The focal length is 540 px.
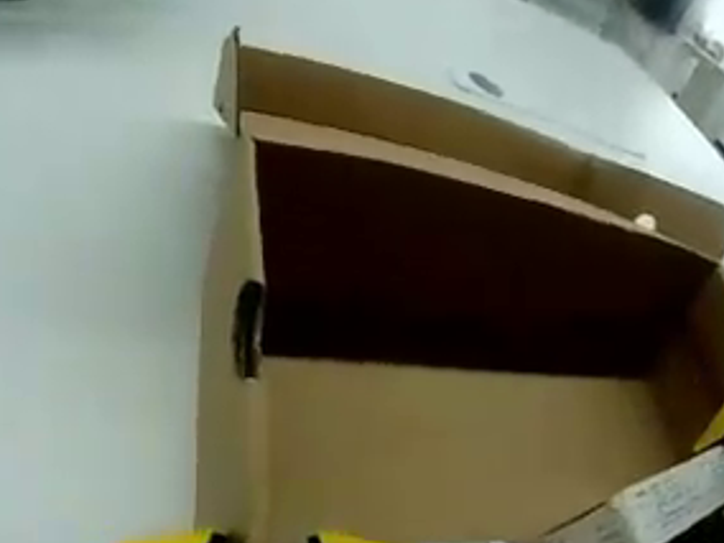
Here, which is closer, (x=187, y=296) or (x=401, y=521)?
(x=401, y=521)

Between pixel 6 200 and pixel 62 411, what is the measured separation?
0.416ft

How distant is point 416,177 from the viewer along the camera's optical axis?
0.627 ft

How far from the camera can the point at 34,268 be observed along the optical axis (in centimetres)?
21.3

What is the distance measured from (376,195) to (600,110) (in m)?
0.617

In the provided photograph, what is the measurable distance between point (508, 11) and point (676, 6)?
272.8cm

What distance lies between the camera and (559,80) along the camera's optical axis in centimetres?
69.0

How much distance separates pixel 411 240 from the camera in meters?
0.212

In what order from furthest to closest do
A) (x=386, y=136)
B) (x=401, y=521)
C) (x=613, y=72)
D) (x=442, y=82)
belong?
(x=613, y=72)
(x=442, y=82)
(x=386, y=136)
(x=401, y=521)

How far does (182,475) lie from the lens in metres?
0.182

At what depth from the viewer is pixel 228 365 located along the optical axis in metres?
0.141

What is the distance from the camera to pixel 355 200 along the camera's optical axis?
0.632 feet

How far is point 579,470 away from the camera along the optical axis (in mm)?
238

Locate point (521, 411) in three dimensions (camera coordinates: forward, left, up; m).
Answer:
(0.245, -0.078, -0.066)

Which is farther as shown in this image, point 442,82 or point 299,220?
point 442,82

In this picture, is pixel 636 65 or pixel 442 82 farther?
pixel 636 65

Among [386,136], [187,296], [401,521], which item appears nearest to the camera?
[401,521]

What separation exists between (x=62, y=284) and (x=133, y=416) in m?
0.073

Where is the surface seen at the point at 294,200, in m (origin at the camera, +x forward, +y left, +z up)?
(0.187, 0.023, 0.025)

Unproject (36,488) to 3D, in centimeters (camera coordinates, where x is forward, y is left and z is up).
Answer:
(15.5, 11.3, -7.8)

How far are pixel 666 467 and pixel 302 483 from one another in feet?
0.759

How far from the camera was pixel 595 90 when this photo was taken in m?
0.745

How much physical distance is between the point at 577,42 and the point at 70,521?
1.114 m
